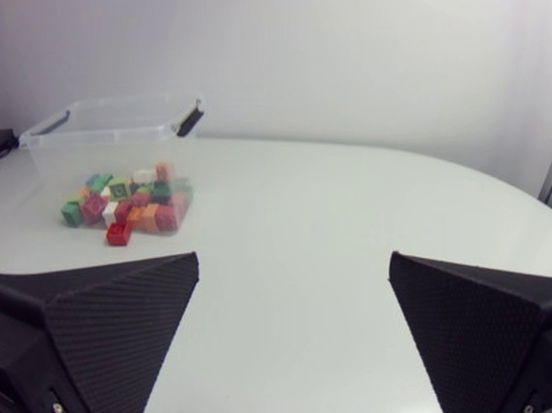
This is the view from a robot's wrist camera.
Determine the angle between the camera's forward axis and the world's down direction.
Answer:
55°
